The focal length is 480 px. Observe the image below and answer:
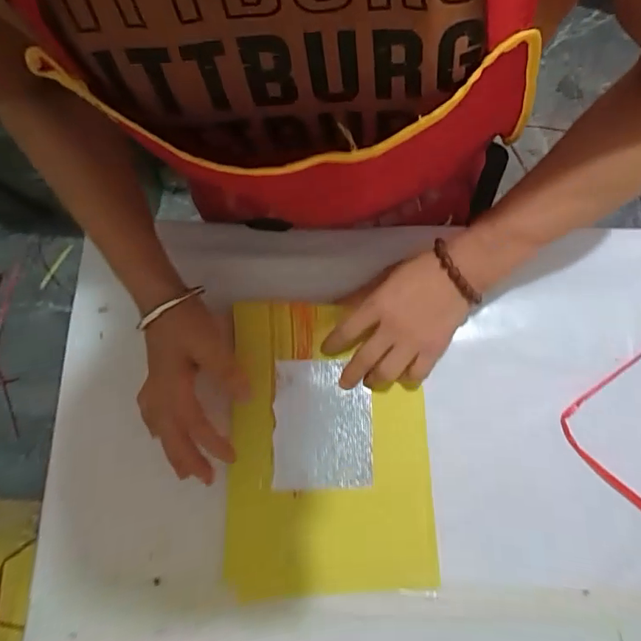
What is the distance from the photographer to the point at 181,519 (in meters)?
0.45

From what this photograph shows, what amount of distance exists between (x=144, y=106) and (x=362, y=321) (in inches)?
8.61

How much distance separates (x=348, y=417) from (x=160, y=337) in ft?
0.54

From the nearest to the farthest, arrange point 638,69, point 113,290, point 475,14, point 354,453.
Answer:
1. point 475,14
2. point 638,69
3. point 354,453
4. point 113,290

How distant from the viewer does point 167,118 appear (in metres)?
0.22

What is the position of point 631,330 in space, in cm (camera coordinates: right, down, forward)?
(27.3, 0.9, 39.7)

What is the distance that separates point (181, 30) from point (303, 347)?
0.28 m

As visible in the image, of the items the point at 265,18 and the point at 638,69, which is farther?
the point at 638,69

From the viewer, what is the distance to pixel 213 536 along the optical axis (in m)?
0.45

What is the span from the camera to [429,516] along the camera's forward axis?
0.40 m

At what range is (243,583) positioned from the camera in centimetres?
39.9

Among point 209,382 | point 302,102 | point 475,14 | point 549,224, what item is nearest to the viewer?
point 475,14

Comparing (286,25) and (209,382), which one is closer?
(286,25)

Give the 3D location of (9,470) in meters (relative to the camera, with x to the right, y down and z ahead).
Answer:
(-0.786, 0.377, 1.364)

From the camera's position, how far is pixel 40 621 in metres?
0.43

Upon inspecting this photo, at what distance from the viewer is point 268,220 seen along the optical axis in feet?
1.32

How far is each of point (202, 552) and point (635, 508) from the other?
14.49 inches

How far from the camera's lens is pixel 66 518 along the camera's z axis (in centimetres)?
43.2

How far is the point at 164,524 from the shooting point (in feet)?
1.46

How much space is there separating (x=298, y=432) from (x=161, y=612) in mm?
170

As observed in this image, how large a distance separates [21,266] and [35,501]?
2.111 feet

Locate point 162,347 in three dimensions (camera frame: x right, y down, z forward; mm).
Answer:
(-115, 18, 376)

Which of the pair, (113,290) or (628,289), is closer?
(628,289)
